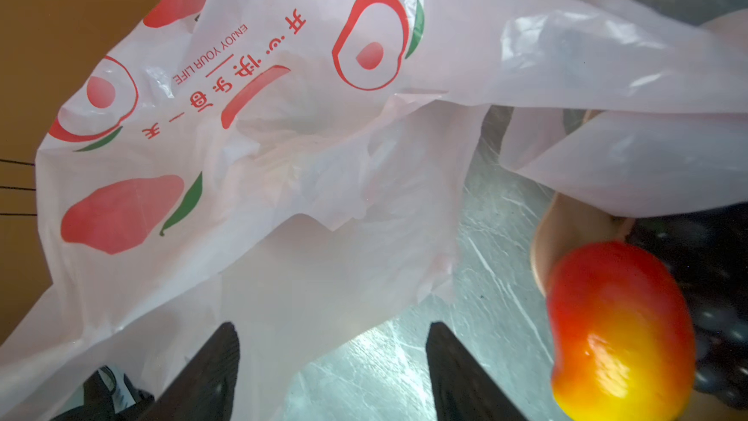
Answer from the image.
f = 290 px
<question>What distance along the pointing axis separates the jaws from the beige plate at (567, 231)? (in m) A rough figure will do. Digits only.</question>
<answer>0.08</answer>
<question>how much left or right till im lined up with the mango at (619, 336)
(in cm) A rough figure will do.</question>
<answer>right: 12</answer>
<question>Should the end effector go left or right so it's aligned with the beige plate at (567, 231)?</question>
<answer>right</answer>
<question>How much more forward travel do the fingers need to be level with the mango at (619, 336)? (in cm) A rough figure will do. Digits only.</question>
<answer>2</answer>
